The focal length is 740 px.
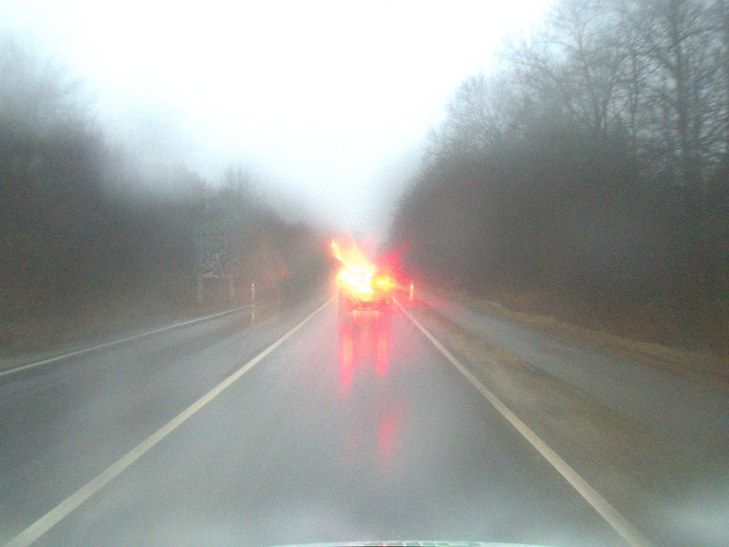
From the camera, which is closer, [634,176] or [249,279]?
[634,176]

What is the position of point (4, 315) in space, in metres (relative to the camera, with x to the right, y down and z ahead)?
(-14.52, 1.60, 30.06)

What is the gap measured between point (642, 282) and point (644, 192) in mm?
3669

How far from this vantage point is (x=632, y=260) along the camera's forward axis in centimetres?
2413

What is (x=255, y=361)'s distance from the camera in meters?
12.2

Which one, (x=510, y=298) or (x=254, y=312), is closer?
(x=254, y=312)

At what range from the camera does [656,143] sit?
66.0 ft

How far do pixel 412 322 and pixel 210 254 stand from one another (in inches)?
823

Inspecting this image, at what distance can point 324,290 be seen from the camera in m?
22.7

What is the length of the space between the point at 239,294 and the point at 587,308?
17569 millimetres

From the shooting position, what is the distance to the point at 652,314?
24.8 m

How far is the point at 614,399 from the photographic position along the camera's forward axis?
863 cm

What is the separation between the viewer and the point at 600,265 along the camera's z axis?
30.8 meters

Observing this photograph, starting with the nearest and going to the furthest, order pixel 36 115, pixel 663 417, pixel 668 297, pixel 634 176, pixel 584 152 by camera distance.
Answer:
pixel 663 417
pixel 668 297
pixel 634 176
pixel 36 115
pixel 584 152

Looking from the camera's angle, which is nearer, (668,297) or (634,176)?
(668,297)

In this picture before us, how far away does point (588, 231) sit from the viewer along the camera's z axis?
3117 centimetres

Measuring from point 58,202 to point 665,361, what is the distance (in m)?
24.8

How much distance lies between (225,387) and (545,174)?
29131 millimetres

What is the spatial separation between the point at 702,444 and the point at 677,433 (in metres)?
0.33

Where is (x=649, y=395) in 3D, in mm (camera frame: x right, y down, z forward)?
(3657, 1487, 9349)

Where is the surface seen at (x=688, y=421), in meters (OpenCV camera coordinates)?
(3.36, 1.46, 7.54)

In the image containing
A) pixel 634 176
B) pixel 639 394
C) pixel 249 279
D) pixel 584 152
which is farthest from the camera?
pixel 584 152

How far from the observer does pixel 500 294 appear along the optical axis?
51380mm
